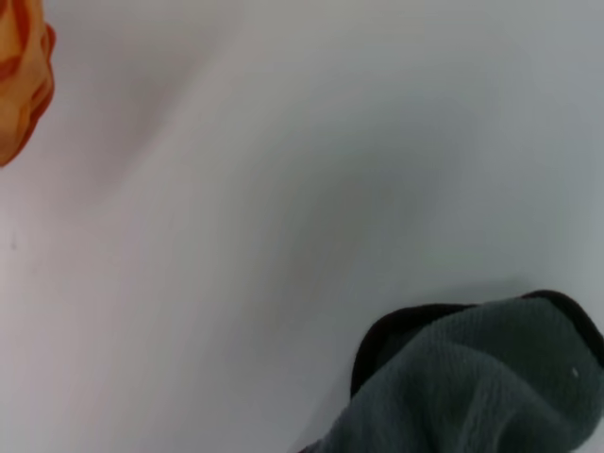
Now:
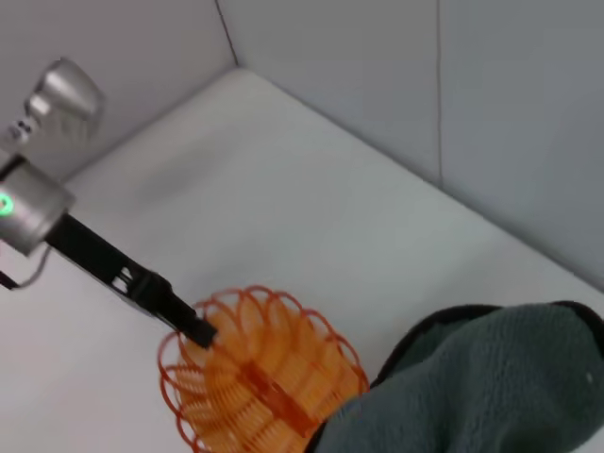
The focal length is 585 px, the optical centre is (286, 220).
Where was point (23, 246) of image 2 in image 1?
out of view
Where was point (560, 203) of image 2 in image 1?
out of view
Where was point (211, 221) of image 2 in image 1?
out of view
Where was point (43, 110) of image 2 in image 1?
out of view
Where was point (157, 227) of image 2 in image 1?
out of view
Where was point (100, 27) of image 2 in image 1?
out of view
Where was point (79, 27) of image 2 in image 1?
out of view
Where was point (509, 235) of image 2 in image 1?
out of view
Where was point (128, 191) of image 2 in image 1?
out of view
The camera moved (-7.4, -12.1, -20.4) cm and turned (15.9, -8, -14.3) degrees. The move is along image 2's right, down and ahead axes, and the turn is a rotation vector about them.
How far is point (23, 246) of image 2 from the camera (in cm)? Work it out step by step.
Match in image 1: out of view, so can't triangulate
Estimated depth: about 36.1 cm
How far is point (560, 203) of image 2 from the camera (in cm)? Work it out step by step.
Match in image 1: out of view, so can't triangulate
Estimated depth: about 49.0 cm
